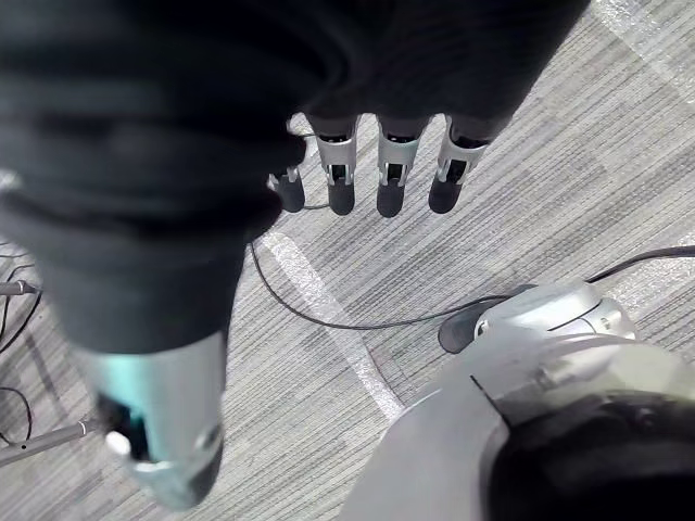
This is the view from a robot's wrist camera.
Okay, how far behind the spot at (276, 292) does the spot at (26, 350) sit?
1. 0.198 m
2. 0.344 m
1
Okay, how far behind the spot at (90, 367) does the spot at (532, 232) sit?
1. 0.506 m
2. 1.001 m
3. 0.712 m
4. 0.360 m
1
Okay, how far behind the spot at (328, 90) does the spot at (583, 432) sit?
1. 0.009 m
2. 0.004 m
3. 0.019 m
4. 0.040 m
4
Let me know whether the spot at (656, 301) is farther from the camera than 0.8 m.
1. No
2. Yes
1
